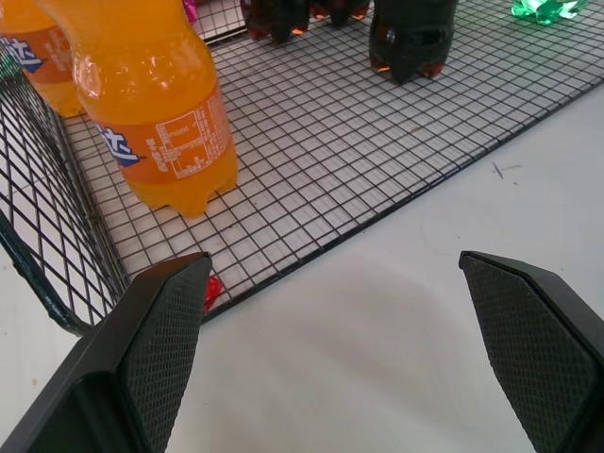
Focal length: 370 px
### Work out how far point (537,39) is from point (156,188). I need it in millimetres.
~335 mm

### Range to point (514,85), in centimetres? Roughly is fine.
~27 cm

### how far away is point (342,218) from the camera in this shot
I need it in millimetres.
~206 mm

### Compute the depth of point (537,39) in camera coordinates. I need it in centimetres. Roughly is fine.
~32 cm

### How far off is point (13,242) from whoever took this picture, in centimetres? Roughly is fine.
~12 cm

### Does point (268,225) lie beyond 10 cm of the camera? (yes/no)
yes

